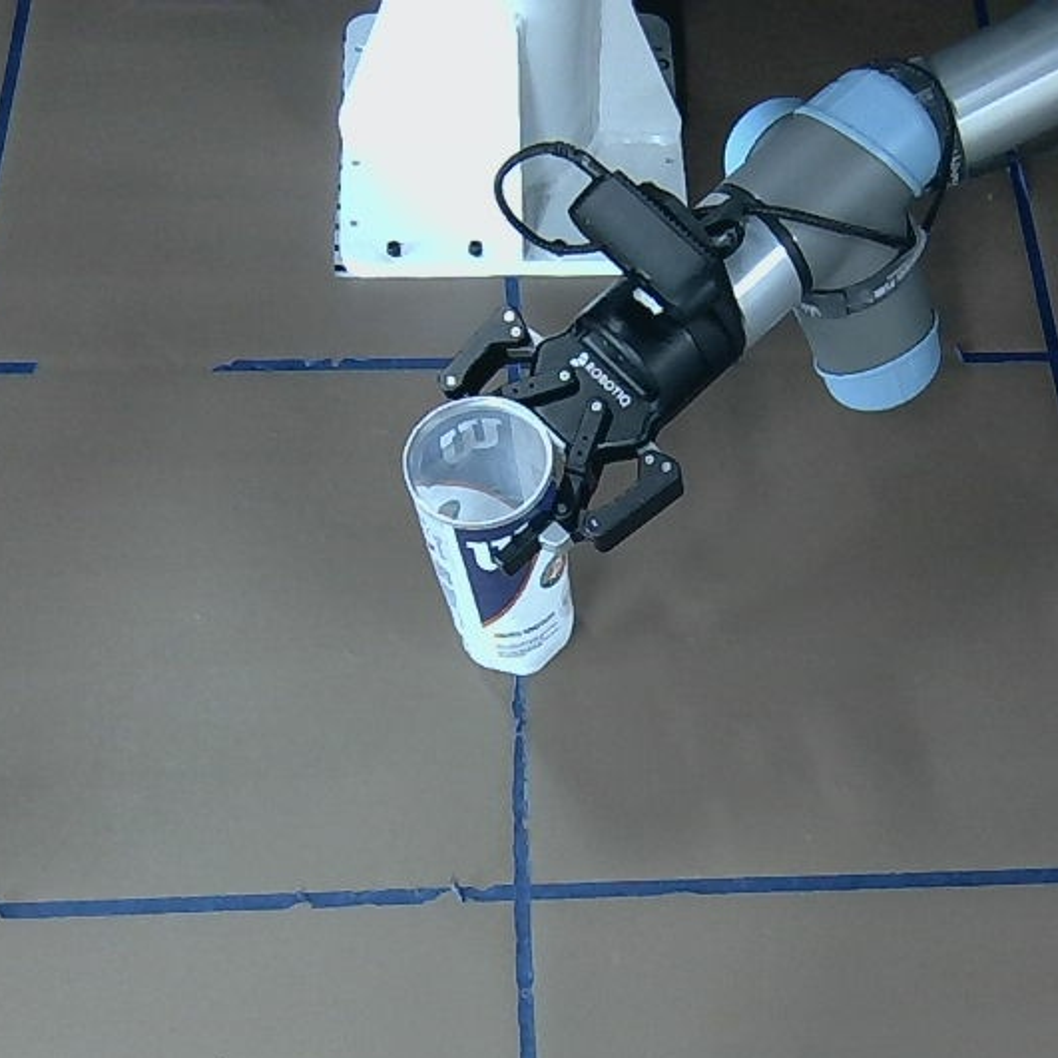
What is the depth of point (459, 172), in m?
1.032
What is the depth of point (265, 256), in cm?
102.1
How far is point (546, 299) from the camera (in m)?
1.016
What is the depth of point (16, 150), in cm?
106.1
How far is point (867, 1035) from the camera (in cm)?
80.7
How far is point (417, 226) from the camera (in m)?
1.026
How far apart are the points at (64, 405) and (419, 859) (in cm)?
42.4
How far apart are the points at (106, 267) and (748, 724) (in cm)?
58.3
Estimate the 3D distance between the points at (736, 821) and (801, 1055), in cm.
14.6
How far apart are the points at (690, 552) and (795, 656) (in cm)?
10.2
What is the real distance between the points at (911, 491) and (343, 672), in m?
0.412
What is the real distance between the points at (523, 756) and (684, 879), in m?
0.129
